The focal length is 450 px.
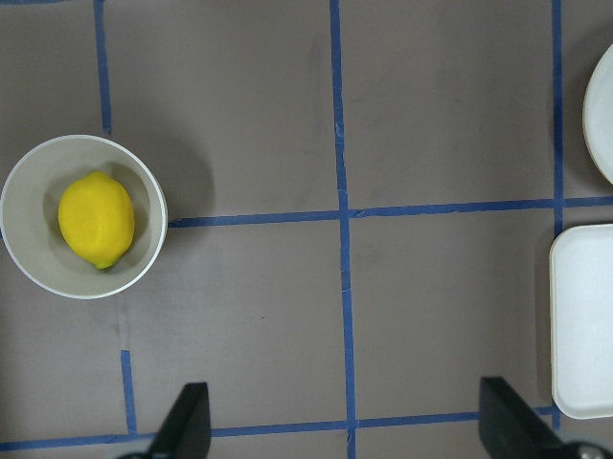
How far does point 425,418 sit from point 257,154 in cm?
35.3

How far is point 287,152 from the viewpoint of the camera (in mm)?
477

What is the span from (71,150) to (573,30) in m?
0.531

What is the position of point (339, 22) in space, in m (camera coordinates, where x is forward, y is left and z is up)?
(0.466, -0.032, 0.217)

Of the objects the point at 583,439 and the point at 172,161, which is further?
the point at 583,439

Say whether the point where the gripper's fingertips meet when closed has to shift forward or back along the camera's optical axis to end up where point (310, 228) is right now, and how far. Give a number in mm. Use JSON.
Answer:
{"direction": "forward", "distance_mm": 325}

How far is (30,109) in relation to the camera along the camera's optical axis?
0.465m

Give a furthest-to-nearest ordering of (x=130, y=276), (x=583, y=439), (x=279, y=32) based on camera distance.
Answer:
(x=583, y=439) → (x=279, y=32) → (x=130, y=276)

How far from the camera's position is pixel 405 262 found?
19.36 inches

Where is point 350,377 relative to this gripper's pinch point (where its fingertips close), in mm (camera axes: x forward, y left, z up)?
(341, -35, -109)

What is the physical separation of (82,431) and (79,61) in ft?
1.325

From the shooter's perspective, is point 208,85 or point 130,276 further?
point 208,85

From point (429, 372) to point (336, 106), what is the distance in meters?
0.313

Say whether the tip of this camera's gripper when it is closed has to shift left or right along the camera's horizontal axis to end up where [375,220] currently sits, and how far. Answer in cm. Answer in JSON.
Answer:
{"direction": "right", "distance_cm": 6.2}

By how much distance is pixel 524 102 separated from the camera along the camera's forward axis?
18.89 inches

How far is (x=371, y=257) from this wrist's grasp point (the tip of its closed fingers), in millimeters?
336

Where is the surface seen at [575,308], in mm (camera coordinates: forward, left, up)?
(500, -300, -89)

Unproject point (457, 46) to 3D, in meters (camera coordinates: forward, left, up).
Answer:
(0.472, -0.158, 0.195)

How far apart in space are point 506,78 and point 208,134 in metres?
0.324

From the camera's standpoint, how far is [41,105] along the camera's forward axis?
0.465 metres

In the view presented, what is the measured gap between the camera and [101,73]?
463 mm

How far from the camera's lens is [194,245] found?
19.02 inches

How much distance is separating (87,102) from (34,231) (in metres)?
0.144

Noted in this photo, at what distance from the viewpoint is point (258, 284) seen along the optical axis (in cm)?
48.9

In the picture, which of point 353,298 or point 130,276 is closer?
point 130,276

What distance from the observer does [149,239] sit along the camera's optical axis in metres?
0.480

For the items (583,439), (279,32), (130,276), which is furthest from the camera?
(583,439)
